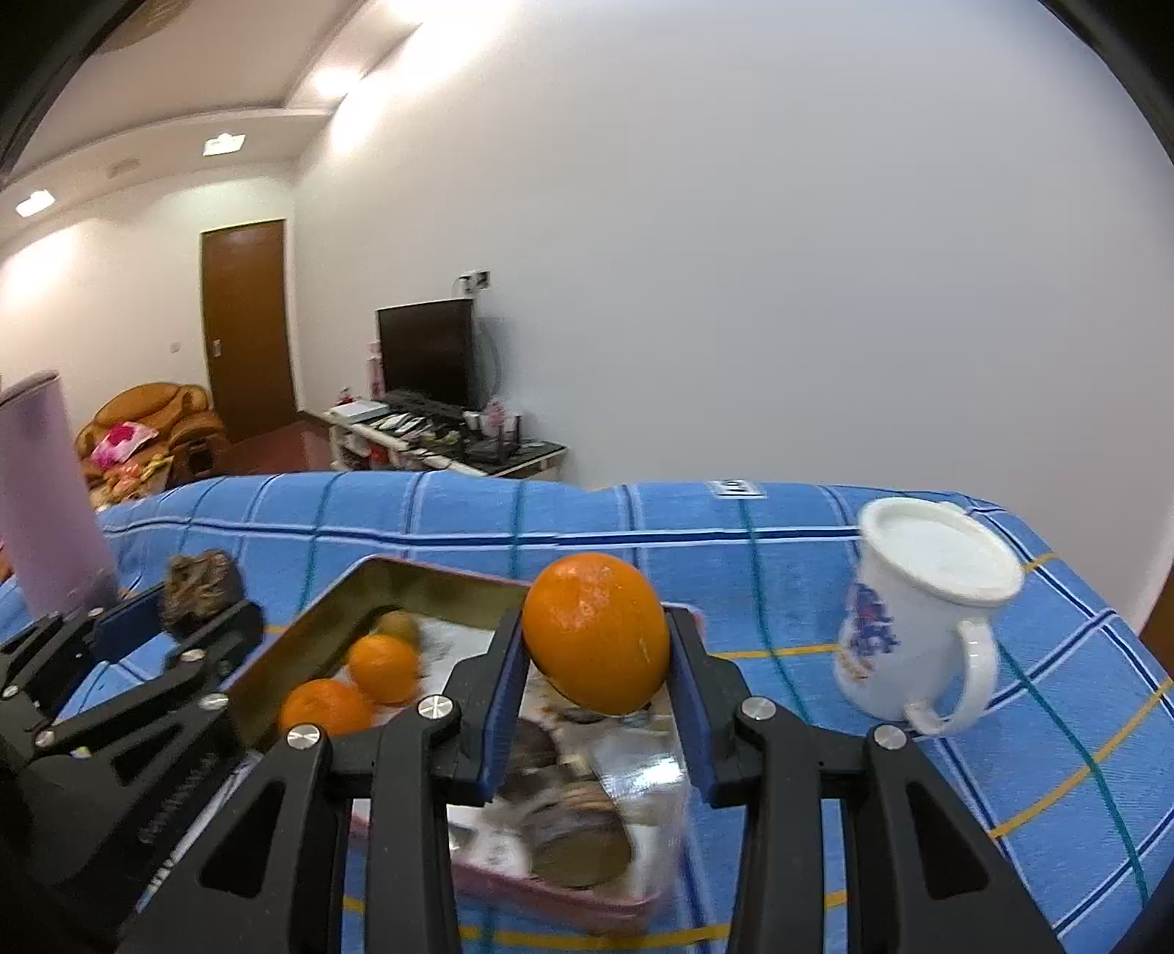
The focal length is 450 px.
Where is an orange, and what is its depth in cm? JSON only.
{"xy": [593, 617], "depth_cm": 9.9}
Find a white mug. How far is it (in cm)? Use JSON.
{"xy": [935, 574], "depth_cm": 15.3}
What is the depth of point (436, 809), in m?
0.053
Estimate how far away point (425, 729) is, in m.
0.068
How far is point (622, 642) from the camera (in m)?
0.097
